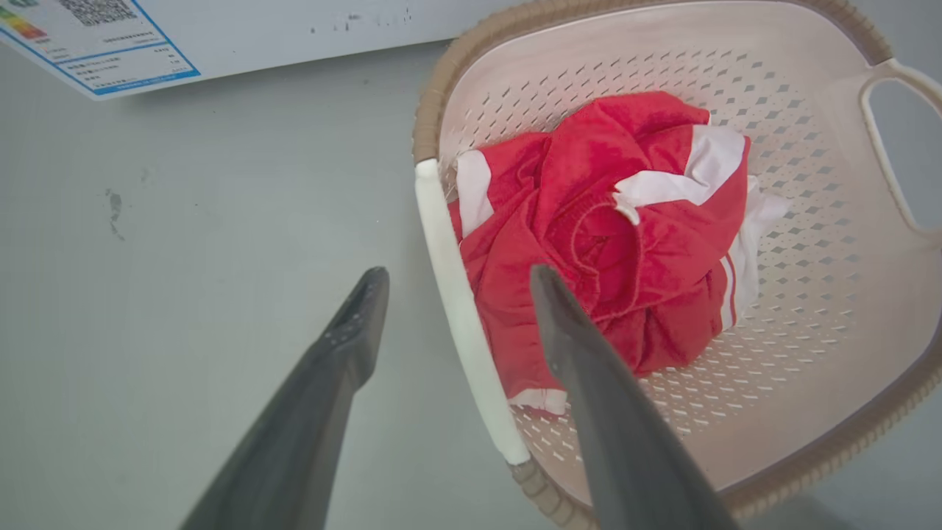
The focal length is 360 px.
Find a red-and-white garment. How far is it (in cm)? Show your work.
Position in the image: (626, 243)
Endpoints: (574, 113), (673, 366)
Span in the image = √((673 - 574)² + (366 - 113)²) = 272 px
True span ≈ 20.4 cm
Distance from the camera = focal length × true span / span in the image = 360 × 20.4 / 272 = 27.0 cm
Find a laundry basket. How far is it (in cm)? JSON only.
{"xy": [809, 310], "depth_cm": 26.9}
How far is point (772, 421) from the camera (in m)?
0.21
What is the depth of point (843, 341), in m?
0.24
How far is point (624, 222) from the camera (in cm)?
25.3
